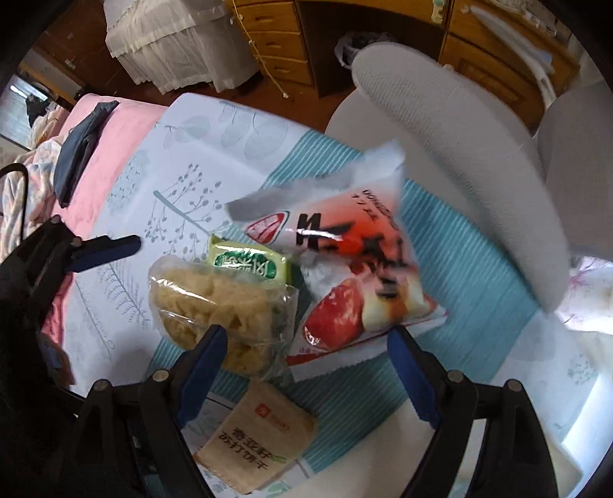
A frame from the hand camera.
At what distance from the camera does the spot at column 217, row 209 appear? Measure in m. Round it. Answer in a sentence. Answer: It's 0.17 m away.
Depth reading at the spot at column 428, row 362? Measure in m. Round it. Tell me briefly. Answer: 0.08 m from the camera.
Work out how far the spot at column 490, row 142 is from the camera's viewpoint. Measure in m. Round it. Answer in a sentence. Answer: The spot at column 490, row 142 sits about 0.09 m away.
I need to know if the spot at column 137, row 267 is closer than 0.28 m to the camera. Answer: Yes.
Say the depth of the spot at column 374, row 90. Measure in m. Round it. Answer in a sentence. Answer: I'd say 0.09 m.
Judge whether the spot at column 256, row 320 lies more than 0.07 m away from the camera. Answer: Yes.
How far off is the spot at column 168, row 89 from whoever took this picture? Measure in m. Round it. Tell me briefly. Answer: Depth: 1.10 m.
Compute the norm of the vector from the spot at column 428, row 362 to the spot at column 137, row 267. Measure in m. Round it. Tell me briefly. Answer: Close to 0.24 m.
